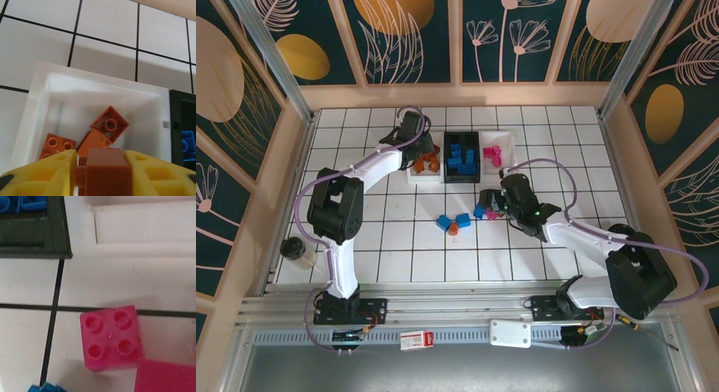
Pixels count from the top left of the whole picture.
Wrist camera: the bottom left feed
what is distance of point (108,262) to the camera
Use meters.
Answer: 0.218 m.
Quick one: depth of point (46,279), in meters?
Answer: 0.224 m.
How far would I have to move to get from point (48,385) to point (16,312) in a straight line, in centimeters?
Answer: 6.8 cm.
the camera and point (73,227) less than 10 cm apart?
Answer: No.
